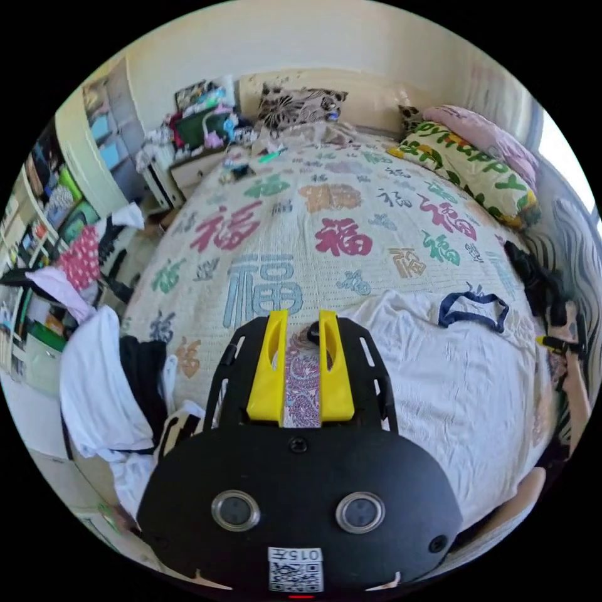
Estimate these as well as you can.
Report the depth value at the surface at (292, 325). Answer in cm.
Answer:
34.7
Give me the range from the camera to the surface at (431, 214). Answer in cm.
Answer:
48.9
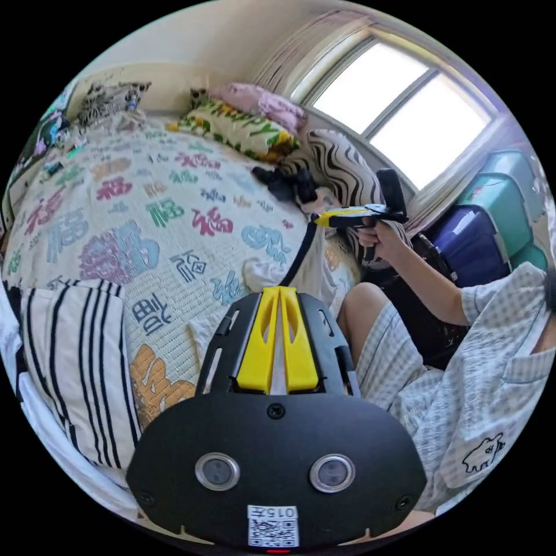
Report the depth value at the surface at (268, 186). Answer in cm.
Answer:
82.0
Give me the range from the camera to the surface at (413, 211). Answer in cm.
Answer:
99.3
